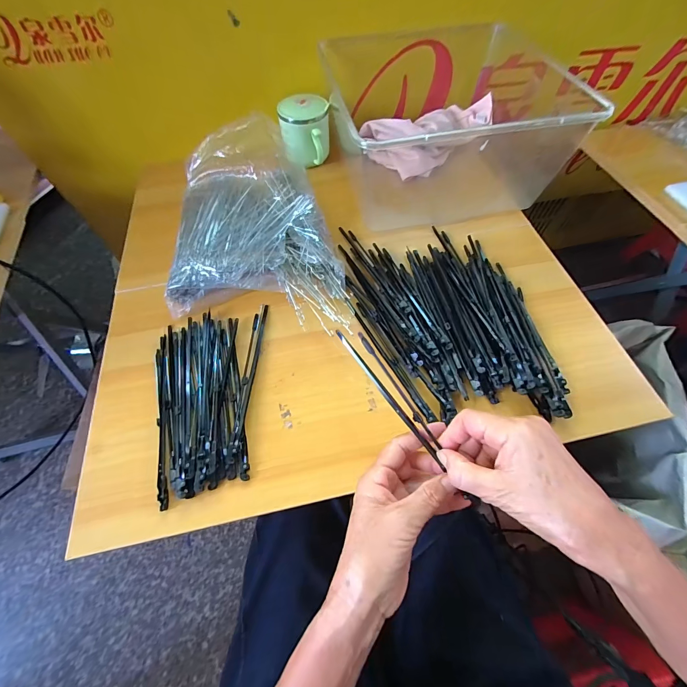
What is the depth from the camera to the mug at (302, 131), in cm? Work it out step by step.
Edges: (305, 94), (305, 168)
True size across the view ≈ 12.0 cm
Size in pixels = 168 - 94 = 74 px
Focal length ≈ 310 px
Distance = focal length * true size / size in pixels = 310 * 12.0 / 74 = 50.3 cm
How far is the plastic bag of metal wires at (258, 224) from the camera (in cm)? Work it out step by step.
Edges: (206, 137), (349, 331)
True size across the view ≈ 31.8 cm
Size in pixels = sqrt((349 - 206)^2 + (331 - 137)^2) = 241 px
Distance = focal length * true size / size in pixels = 310 * 31.8 / 241 = 40.9 cm
